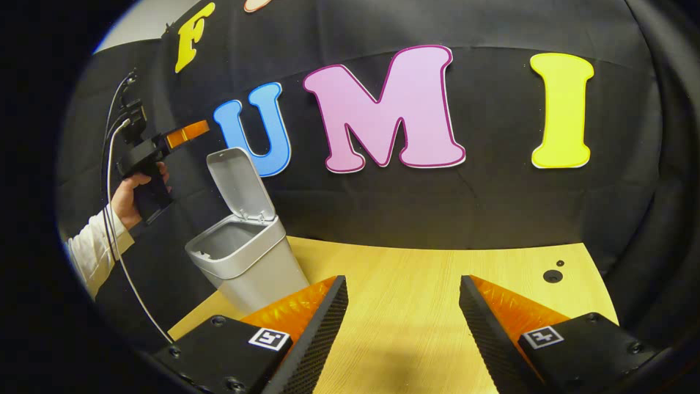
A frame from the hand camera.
1. Give the 3D distance separating the point at <322, 148> and the point at <518, 300>. Give it in mm. Digits only.
675
2. Is the point at <518, 300> further away from the camera than the point at <432, 206>? Reply YES or NO.
NO
3. Along the camera's optical axis, how much farther is the point at <421, 252> than the point at <362, 97>? Give it in mm. Digits only.
166
4. Estimate the real-world distance between the point at <432, 206> and the point at <421, 252>. Give it in mm. Digits only.
195
5. Estimate depth: the point at <507, 238>. Give it in mm. Digits only.
588
6. Compute the depth of the point at <246, 58> in camera coordinates. Give it in mm. Digits only.
649
7. I want to know how far the point at <322, 148> is from the camera. Give it in mm. Digits only.
701
